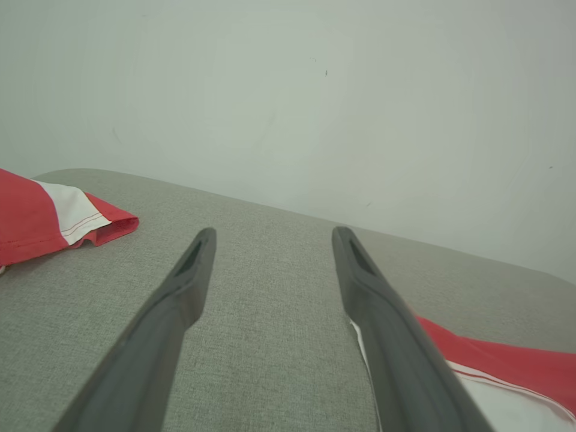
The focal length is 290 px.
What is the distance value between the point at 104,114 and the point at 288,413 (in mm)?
650

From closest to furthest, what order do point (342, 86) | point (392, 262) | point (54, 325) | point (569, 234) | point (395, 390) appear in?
point (395, 390), point (54, 325), point (392, 262), point (342, 86), point (569, 234)

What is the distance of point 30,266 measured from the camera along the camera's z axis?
238 millimetres

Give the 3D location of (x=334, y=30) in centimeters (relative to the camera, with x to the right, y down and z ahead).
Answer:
(8.6, -34.5, 55.3)

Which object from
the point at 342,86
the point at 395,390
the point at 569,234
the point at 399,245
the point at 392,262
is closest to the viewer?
the point at 395,390

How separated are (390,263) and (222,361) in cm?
28.1

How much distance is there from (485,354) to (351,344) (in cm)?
14.1

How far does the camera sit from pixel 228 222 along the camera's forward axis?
1.298 feet

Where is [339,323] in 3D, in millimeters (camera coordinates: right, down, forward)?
(49, 102, 275)

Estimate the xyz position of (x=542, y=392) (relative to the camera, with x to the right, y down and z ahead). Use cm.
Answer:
(23.0, 15.9, 25.4)

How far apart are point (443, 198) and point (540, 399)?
1.687 ft

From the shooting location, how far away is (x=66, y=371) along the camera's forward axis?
0.577ft

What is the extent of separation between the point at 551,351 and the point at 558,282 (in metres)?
0.339

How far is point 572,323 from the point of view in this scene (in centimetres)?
41.4

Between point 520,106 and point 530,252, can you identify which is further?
point 530,252

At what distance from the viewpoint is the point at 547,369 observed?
28.6 centimetres

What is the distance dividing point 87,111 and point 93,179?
23.8cm

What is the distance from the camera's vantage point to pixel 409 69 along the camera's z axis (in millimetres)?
584

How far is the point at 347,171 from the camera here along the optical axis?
65.6 centimetres

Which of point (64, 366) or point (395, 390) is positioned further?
point (64, 366)

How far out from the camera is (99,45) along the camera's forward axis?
0.536 m

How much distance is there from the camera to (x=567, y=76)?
0.600 metres

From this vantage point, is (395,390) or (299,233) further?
(299,233)
